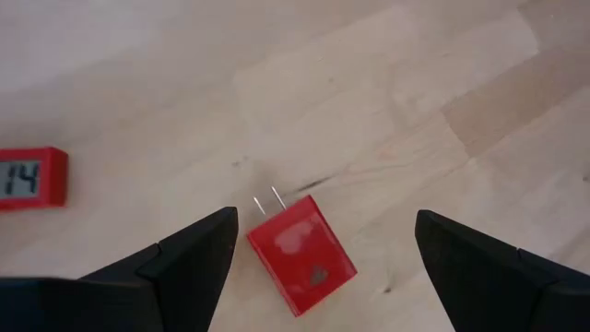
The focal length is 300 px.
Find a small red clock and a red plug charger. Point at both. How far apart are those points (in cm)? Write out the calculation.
Small red clock: pixel (33, 178), depth ≈ 16.9 cm
Red plug charger: pixel (300, 255), depth ≈ 17.2 cm
Gap in the image plane ≈ 15.9 cm
Depth gap = 17.2 - 16.9 = 0.3 cm
Total distance = √(gap in the image plane² + depth gap²) = √(15.9² + 0.3²) = 15.9 cm
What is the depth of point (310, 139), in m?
0.22
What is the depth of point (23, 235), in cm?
17.1
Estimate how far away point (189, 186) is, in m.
0.19
